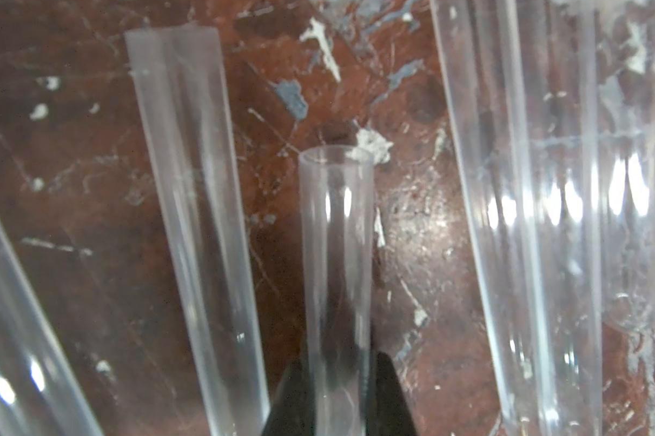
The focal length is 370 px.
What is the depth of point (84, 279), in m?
0.082
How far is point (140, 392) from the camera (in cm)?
9.2
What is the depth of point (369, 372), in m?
0.084
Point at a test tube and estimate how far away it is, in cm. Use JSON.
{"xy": [345, 333], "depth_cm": 9.1}
